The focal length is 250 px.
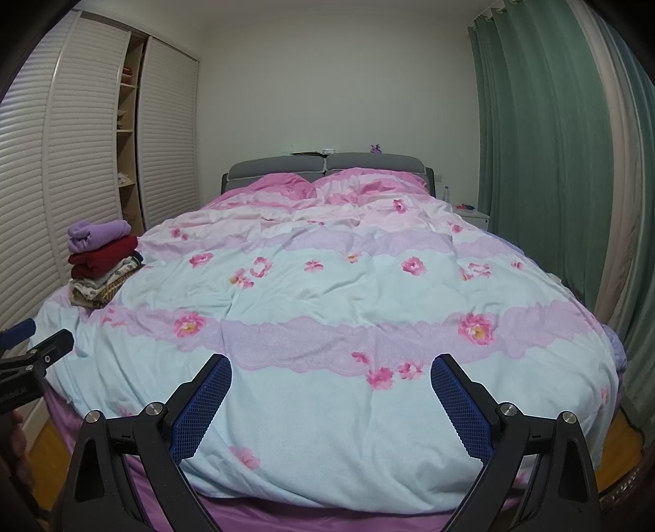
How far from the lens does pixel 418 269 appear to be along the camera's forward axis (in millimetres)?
595

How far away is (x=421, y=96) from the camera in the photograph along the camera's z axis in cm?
185.0

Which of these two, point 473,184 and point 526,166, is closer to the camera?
point 526,166

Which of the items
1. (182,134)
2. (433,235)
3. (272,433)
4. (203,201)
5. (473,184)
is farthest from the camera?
(203,201)

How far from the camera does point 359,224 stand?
0.851 metres

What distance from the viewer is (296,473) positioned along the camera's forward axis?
0.205 meters

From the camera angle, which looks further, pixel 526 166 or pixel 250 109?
pixel 250 109

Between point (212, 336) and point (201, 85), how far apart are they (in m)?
2.890

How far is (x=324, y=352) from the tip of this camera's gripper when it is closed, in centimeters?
27.3

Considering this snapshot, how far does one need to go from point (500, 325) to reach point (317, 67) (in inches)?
104.60

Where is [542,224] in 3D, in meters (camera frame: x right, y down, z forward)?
(1.490, -0.406, 1.277)

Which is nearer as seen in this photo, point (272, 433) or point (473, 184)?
point (272, 433)

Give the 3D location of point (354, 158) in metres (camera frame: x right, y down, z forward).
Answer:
(0.213, -1.080, 2.027)

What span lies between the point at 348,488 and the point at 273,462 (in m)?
0.085

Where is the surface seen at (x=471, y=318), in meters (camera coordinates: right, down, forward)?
(0.278, 0.073, 0.439)

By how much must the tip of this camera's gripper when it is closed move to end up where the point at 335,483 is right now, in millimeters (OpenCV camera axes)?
(4, 166, 65)

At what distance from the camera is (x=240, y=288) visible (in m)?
0.573

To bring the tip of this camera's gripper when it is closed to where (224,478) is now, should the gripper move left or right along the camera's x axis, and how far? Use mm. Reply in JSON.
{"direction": "left", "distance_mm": 117}

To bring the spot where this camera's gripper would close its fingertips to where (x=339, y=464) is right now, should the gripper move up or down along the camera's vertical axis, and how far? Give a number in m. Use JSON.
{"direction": "down", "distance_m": 0.154}

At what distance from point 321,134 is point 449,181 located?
53.03 inches

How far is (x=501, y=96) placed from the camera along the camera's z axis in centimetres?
132.8

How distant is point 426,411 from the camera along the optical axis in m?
0.267

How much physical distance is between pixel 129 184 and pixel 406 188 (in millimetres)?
1956

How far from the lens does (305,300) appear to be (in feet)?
1.697

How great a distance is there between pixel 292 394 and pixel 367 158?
2.135m

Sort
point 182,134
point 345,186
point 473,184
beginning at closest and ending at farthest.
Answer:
point 345,186, point 182,134, point 473,184

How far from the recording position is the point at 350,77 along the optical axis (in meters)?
1.857
